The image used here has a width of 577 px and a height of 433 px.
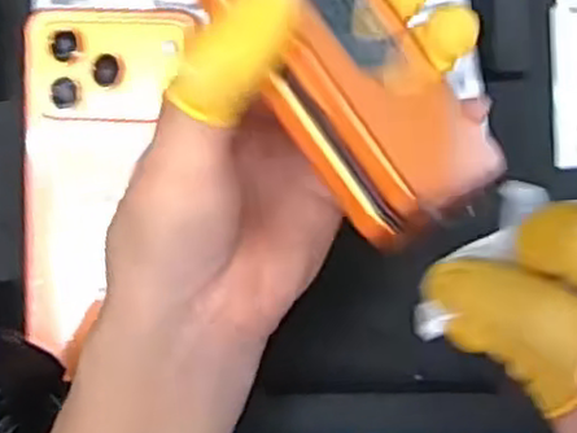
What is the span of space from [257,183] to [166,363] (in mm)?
62

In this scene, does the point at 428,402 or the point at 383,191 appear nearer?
the point at 383,191

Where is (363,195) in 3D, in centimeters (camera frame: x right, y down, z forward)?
(2.0, -0.5, 22.4)

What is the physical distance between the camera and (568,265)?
0.206 meters

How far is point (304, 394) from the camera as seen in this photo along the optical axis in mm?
342

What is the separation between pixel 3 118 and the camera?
0.391 meters

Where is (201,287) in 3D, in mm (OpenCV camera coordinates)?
(-26, 21, 255)

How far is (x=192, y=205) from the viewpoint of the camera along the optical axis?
244 millimetres

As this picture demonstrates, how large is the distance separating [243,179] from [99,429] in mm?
95

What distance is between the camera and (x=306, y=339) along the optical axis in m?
0.344

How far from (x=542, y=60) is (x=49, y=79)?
211mm

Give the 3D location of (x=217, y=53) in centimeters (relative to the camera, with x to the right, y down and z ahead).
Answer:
(-1.8, -4.1, 22.0)

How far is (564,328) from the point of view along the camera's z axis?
0.683 feet

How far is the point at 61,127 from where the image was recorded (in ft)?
1.229

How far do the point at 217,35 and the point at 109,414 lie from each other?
0.128m

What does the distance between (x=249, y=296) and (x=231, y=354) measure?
0.85 inches

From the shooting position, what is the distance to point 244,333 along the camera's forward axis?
0.267 metres

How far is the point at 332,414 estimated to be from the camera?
343 mm

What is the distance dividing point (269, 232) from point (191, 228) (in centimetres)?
2.6
